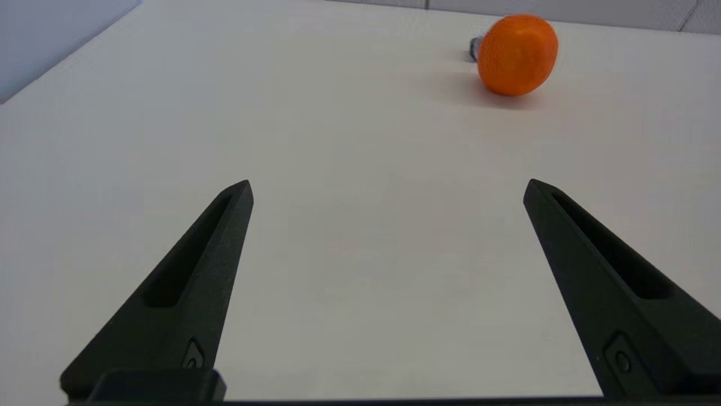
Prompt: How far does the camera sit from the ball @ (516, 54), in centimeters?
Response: 34.0 centimeters

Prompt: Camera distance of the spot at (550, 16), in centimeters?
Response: 56.6 centimeters

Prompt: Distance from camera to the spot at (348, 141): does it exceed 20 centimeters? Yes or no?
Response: Yes

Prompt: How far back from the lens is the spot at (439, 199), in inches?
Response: 10.6 inches

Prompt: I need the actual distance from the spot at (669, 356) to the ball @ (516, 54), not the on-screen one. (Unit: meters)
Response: 0.336 meters

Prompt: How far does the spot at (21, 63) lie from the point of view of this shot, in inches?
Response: 13.6 inches

